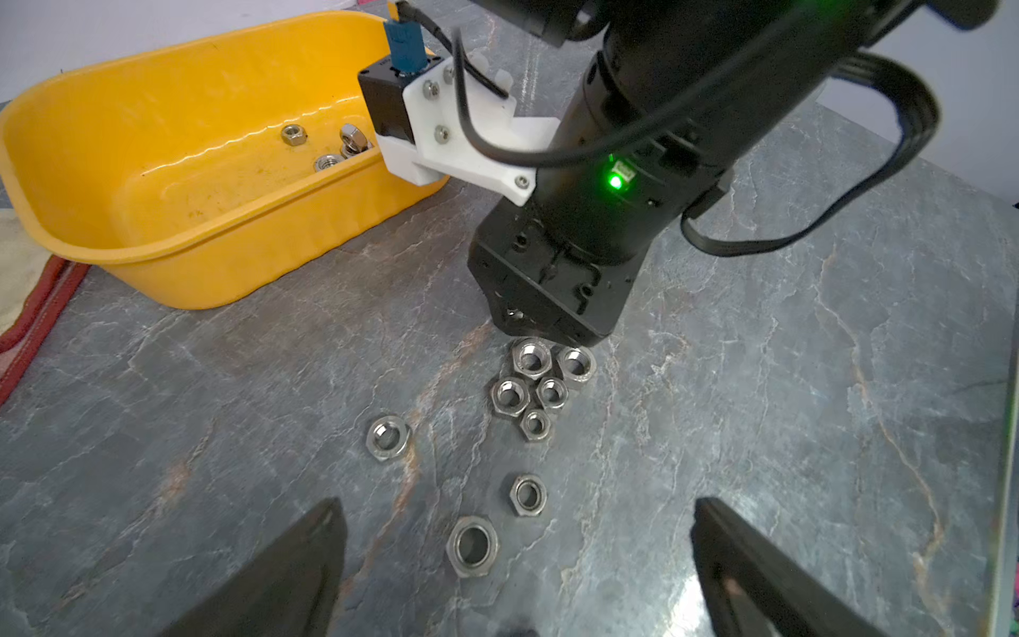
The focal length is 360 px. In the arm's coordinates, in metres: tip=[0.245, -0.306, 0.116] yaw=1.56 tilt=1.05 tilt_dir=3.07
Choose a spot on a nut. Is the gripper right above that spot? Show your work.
Nut: at (472, 545)
Where the gripper would land: (491, 538)
Error right in the picture ~ -0.009 m
Error up in the picture ~ -0.003 m
Picture right, in the arm's axes = (cos(yaw), sin(yaw)) = (cos(1.56), sin(1.56)) = (0.011, 1.000)
Picture up, in the arm's axes = (-sin(yaw), cos(yaw)) = (-1.000, 0.011)
Move = error right * picture right + error up * picture up = -0.009 * (0.011, 1.000) + (-0.003) * (-1.000, 0.011) = (0.003, -0.009) m
Goal = tip + move = (0.245, -0.306) + (0.003, -0.009) = (0.248, -0.315) m
Length of the move = sqrt(0.003**2 + (-0.009)**2) = 0.009 m
Lined up (within 0.02 m)? 0.009 < 0.02, so yes
